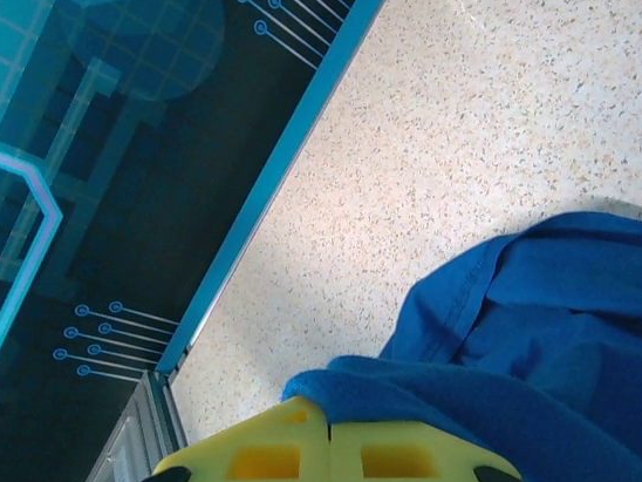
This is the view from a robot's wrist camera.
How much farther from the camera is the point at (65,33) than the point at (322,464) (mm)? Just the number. 437
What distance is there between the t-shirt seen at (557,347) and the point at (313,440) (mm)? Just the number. 213
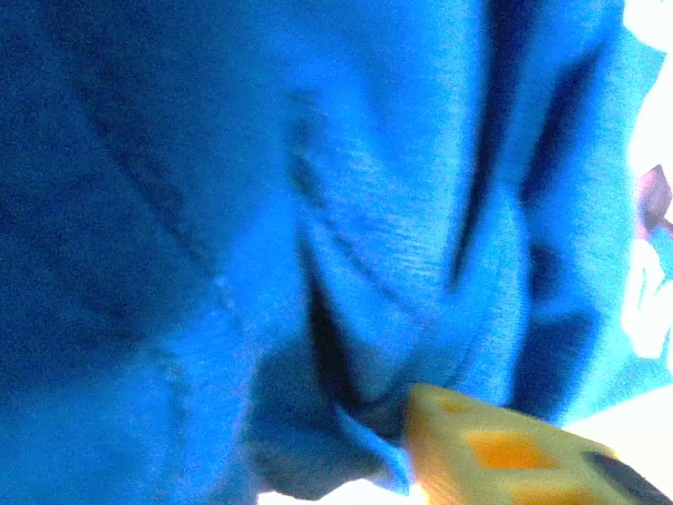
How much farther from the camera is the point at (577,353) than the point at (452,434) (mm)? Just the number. 28
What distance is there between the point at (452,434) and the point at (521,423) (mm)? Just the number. 12
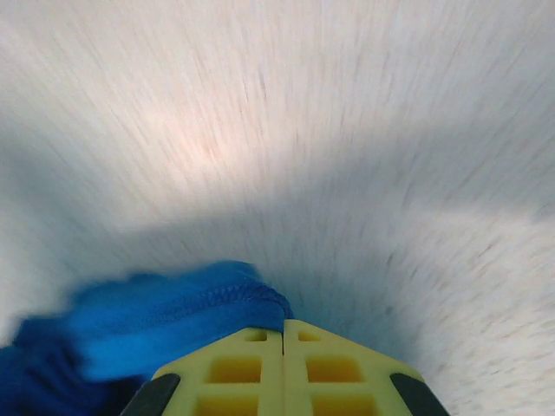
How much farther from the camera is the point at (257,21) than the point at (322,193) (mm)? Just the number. 40
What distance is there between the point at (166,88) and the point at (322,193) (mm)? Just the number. 168
